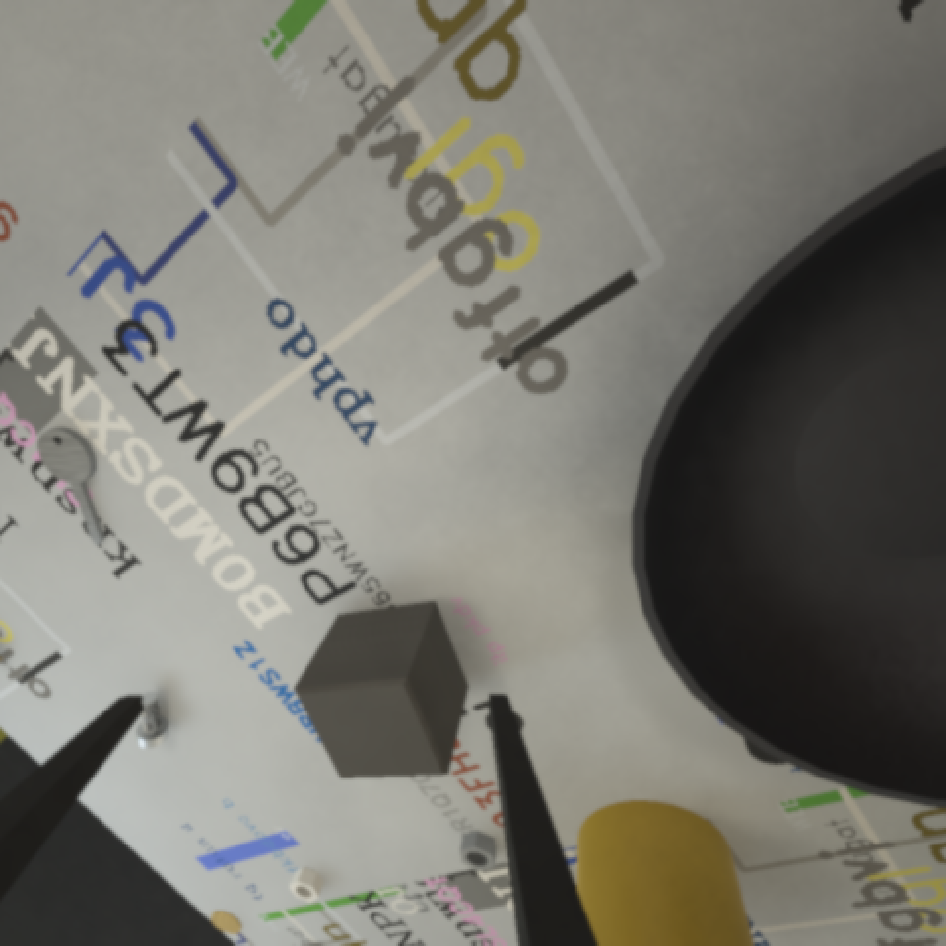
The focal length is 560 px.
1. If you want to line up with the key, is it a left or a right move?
Left.
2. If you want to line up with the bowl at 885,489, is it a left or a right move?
Right.
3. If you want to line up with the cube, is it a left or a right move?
Right.
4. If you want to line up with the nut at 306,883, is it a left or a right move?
Left.
